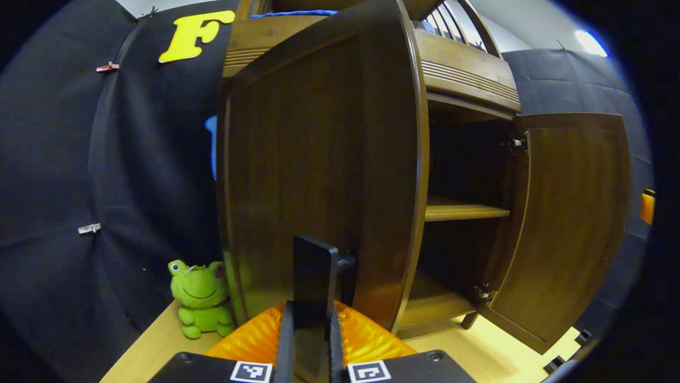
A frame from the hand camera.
camera range to the green frog toy at (201, 297)	39 cm.
camera range to pixel (211, 39)	59 cm.
camera range to the dark handle at (316, 279)	11 cm.
